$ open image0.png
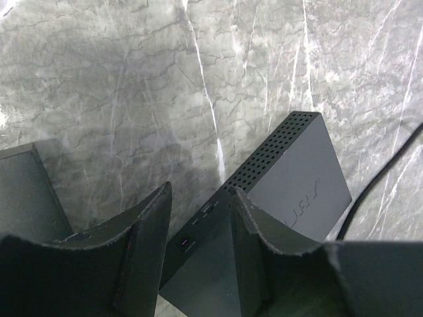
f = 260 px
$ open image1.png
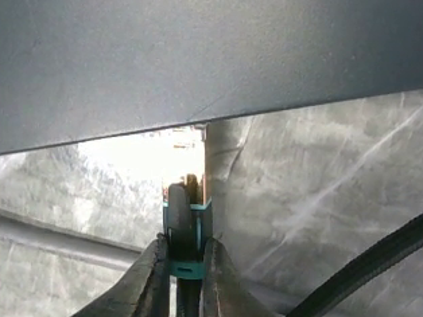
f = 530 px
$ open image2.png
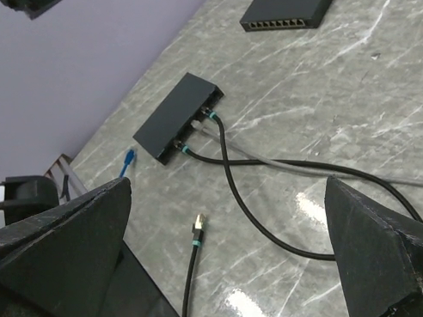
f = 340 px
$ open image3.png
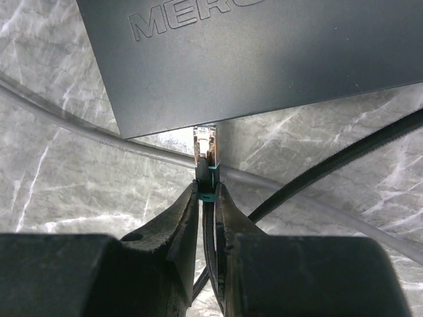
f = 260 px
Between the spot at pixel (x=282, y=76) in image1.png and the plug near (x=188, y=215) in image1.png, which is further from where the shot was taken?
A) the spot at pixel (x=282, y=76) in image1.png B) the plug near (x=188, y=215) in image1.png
B) the plug near (x=188, y=215) in image1.png

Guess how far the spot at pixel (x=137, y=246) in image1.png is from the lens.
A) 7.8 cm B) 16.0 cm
B) 16.0 cm

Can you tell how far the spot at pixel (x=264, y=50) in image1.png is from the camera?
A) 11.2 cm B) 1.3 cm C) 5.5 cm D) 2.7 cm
A) 11.2 cm

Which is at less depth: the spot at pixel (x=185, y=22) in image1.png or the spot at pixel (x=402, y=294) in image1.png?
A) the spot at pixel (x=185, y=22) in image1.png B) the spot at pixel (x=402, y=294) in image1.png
A) the spot at pixel (x=185, y=22) in image1.png

